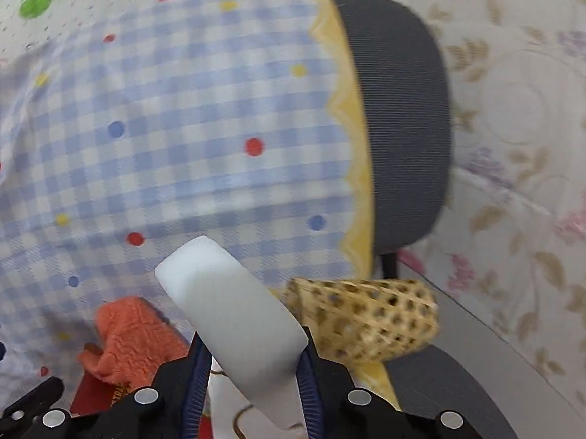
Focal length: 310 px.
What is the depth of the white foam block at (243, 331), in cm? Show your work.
Actual size ≈ 3.0 cm
Endpoints: (212, 355), (282, 304)
Size in pixels = √((282 - 212)² + (355 - 304)²) = 87 px
Distance = focal length · actual size / size in pixels = 310 · 3.0 / 87 = 10.7 cm
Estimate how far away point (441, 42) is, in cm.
26.5
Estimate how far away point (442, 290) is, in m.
0.412
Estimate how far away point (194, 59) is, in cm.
22.2
